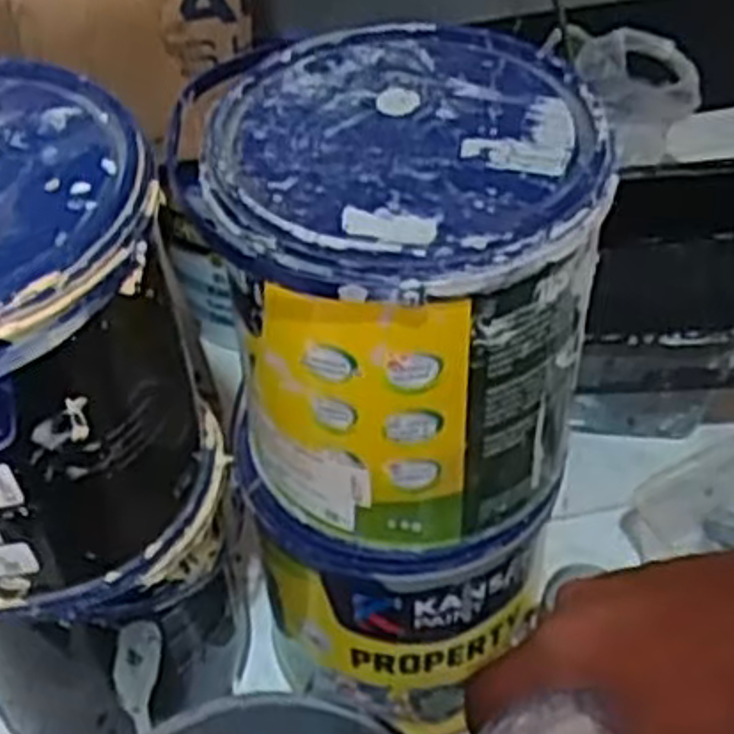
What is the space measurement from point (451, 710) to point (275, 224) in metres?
0.368

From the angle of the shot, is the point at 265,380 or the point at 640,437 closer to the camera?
the point at 265,380

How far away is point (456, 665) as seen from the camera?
67.0 centimetres

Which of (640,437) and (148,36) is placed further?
(640,437)

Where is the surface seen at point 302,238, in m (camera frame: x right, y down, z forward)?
(-0.026, -0.052, 0.465)

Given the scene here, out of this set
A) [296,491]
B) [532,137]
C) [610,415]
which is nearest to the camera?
[532,137]

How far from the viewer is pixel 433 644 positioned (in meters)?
0.648

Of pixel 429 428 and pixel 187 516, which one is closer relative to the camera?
pixel 429 428

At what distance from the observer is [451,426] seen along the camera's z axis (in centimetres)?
52.8

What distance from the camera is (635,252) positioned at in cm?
92.7

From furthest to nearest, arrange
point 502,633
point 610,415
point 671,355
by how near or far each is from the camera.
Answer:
point 610,415, point 671,355, point 502,633

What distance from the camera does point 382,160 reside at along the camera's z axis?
0.500 meters

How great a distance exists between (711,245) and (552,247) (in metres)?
0.495

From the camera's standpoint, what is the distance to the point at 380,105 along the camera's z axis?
0.533 m

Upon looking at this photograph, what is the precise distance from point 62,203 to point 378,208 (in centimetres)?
13.1

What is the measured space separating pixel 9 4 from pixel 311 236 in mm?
335

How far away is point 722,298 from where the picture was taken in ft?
3.031

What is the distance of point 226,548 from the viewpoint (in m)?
0.678

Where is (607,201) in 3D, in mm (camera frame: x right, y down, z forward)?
(103, -71, 499)

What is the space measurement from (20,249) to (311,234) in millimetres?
117

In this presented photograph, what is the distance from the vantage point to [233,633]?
74.8cm

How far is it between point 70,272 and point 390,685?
1.133ft

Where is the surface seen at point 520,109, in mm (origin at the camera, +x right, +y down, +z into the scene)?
(69, -116, 524)
